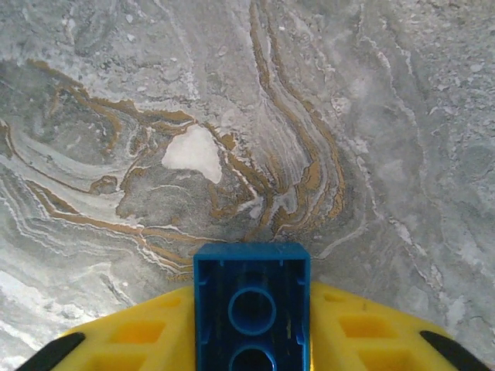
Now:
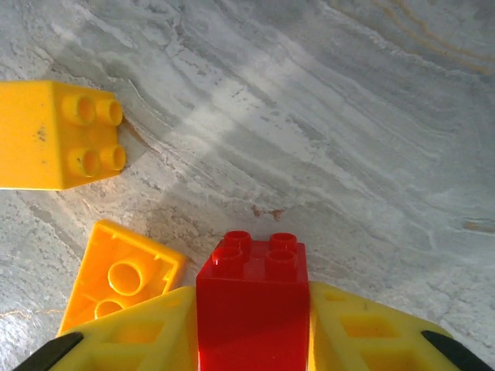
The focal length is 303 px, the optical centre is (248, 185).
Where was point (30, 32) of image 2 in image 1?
out of view
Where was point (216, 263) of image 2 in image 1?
moved
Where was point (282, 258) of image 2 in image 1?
moved
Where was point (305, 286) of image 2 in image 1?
on the gripper
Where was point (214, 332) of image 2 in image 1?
moved
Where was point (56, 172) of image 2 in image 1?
out of view
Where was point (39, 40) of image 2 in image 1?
out of view
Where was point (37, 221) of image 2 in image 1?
out of view
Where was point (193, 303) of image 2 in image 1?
on the gripper
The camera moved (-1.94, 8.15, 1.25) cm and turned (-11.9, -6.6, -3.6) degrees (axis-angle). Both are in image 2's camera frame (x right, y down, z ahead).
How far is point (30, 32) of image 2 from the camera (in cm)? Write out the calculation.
Same point in image 1: out of view, so can't triangulate
Estimated depth ≈ 11.4 cm
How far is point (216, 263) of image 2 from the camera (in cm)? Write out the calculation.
Same point in image 1: it moved, so can't triangulate
Estimated depth ≈ 8.8 cm
